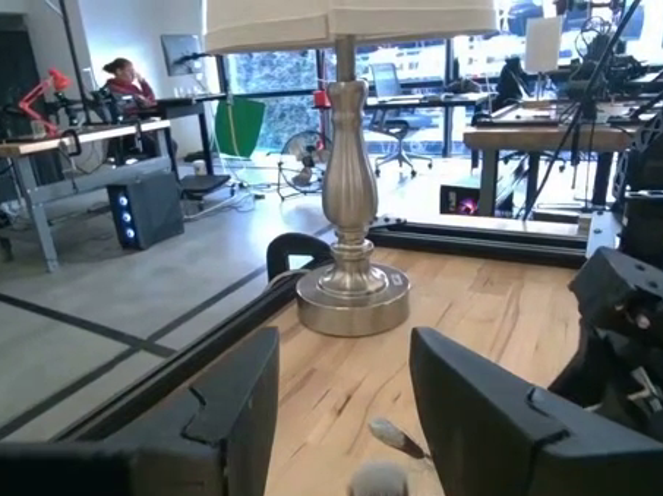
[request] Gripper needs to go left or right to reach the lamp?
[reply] Easy: right.
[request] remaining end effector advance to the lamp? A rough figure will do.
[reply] About 14 in.
